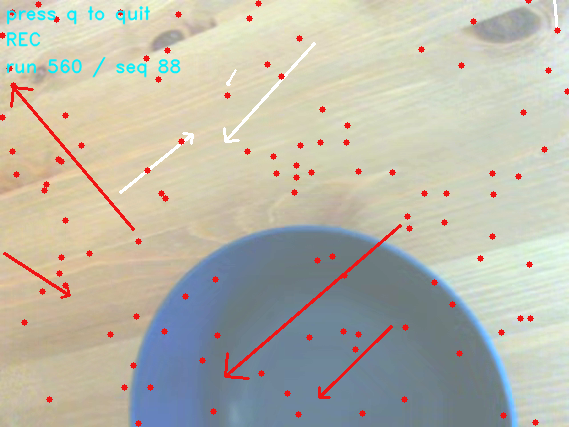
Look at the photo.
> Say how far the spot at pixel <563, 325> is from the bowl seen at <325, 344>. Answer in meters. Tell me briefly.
Around 0.087 m, point to point.
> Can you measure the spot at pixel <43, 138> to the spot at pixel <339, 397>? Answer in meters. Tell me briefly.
Somewhere around 0.202 m.
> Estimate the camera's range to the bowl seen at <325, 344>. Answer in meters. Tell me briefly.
Maybe 0.216 m.
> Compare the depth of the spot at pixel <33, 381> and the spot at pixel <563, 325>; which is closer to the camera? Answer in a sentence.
The spot at pixel <563, 325> is nearer the lens.
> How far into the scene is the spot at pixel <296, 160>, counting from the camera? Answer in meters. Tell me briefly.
Roughly 0.244 m from the viewpoint.
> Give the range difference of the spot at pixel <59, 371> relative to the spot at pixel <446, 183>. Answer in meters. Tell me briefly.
by 0.040 m
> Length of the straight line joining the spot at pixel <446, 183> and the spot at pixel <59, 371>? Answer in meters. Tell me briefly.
Somewhere around 0.197 m.
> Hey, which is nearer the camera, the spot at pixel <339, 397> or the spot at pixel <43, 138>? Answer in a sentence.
The spot at pixel <339, 397> is closest.
